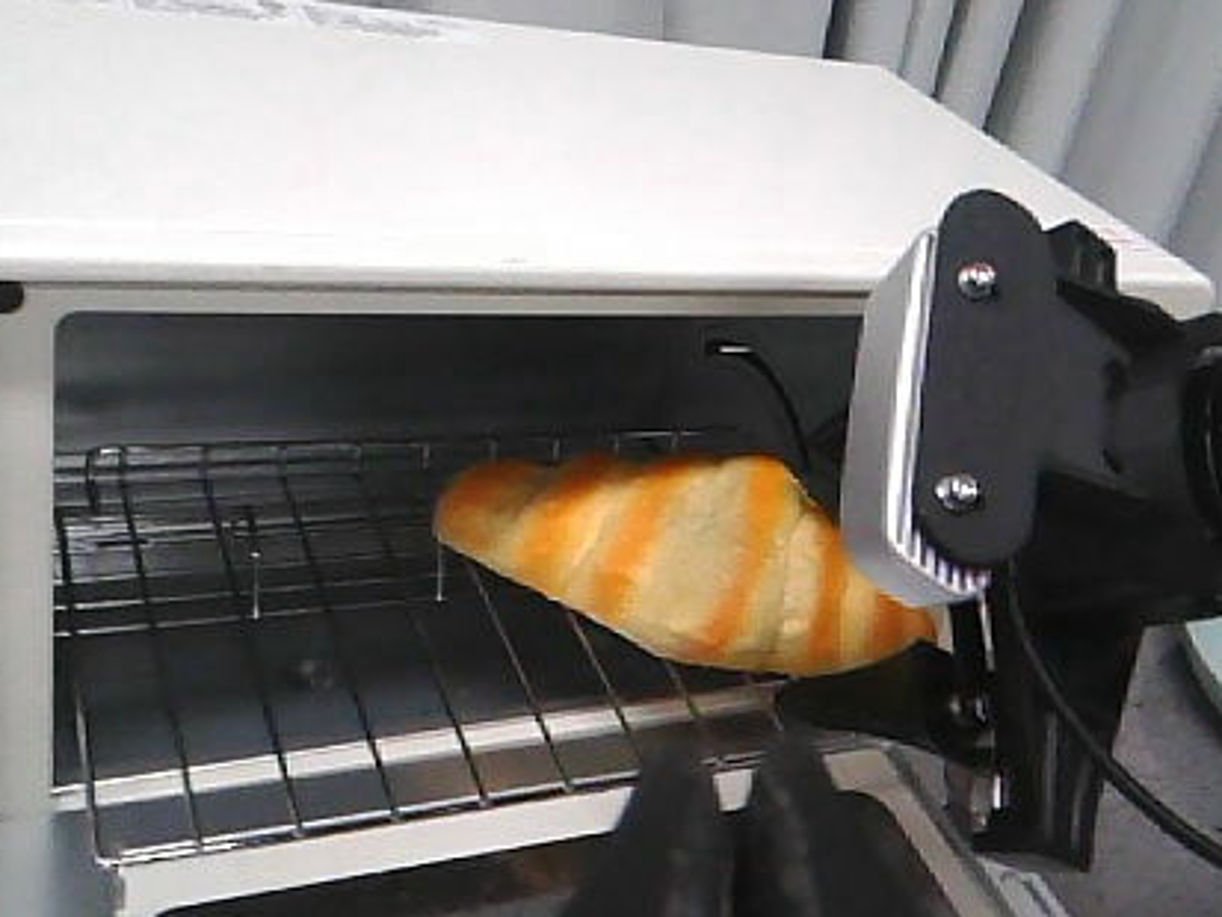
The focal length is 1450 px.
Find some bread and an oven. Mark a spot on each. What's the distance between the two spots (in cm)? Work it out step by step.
Bread: at (699, 554), depth ≈ 41.7 cm
Oven: at (267, 264), depth ≈ 31.0 cm
Gap across the image ≈ 11.4 cm
Depth gap = 41.7 − 31.0 = 10.7 cm
Total distance = √(gap across the image² + depth gap²) = √(11.4² + 10.7²) = 15.6 cm
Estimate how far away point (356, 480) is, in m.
0.555
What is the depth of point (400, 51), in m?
0.464
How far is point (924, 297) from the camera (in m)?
0.266
